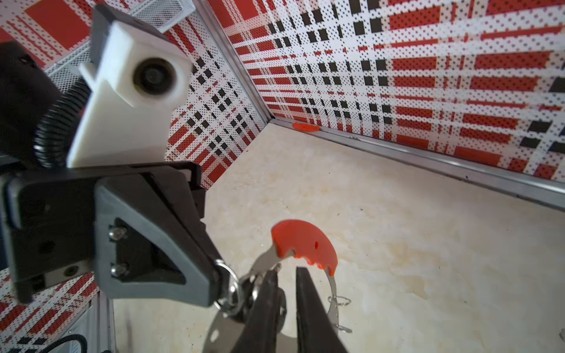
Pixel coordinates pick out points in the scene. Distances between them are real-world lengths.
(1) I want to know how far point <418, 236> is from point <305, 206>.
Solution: About 0.222 meters apart.
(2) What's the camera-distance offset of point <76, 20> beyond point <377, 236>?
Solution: By about 0.067 meters.
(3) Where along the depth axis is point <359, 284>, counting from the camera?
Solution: Roughly 0.332 meters.
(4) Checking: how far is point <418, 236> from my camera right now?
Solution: Somewhere near 0.335 meters.
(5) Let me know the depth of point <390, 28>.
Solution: Estimated at 0.319 meters.
